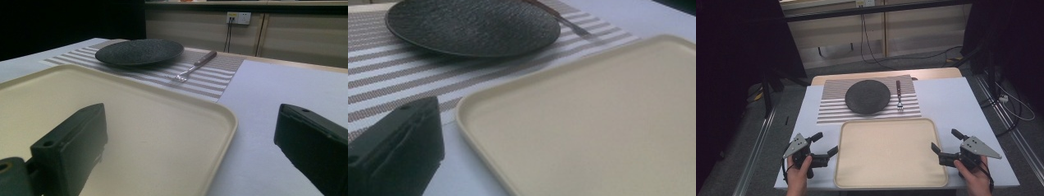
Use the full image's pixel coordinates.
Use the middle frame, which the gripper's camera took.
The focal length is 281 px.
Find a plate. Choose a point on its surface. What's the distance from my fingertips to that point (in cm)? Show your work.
Where the fingertips would meet: at (568, 107), depth: about 11.4 cm
Plate: at (472, 23), depth: about 37.3 cm
Forward = object depth - fingertip depth = 37.3 - 11.4 = 25.9 cm
Right of the fingertips: about -10.7 cm
Down from the fingertips: about -9.5 cm
Total distance = sqrt(forward^2 + right^2 + down^2) = sqrt(25.9^2 + (-10.7)^2 + (-9.5)^2) = 29.6 cm
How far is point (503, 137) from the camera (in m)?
0.216
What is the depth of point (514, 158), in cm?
20.1
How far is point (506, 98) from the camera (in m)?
0.256
